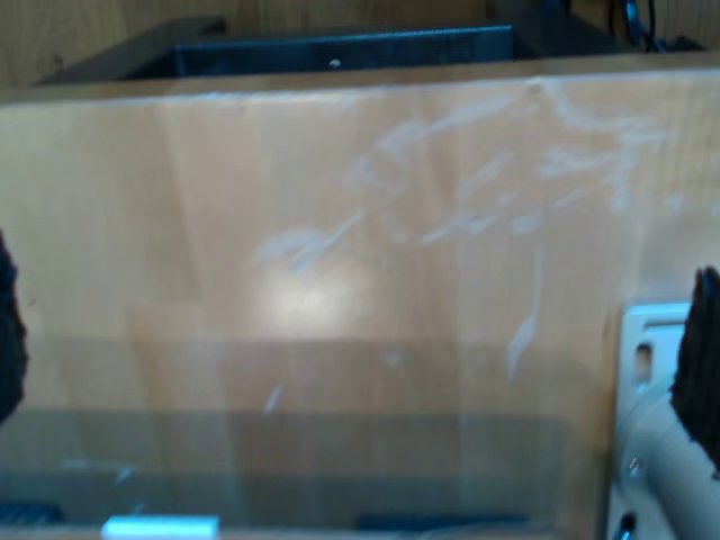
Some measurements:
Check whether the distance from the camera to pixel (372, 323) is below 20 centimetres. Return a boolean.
false
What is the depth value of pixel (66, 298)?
35.7 centimetres
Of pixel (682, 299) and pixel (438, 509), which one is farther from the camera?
pixel (438, 509)
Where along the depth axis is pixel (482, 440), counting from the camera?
38.1 centimetres
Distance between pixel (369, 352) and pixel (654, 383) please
14.8 centimetres
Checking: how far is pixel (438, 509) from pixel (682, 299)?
18.1 centimetres
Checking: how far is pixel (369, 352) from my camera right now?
36.1 centimetres
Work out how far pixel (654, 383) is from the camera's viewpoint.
35.6 centimetres
